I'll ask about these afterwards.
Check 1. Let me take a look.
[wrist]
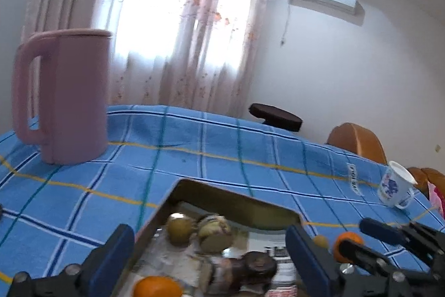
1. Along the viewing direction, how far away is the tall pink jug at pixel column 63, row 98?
~9 in
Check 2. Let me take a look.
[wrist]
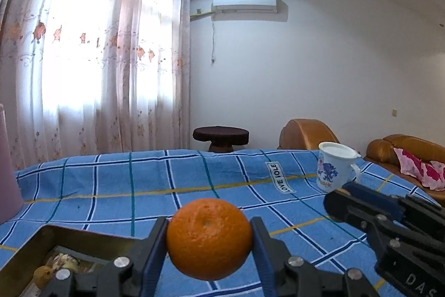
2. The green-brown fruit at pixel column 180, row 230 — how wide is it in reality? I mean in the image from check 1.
~1 in
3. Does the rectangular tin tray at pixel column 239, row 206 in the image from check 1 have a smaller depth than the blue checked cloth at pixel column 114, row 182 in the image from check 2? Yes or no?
yes
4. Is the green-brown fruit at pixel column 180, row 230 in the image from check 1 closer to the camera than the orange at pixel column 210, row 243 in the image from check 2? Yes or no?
no
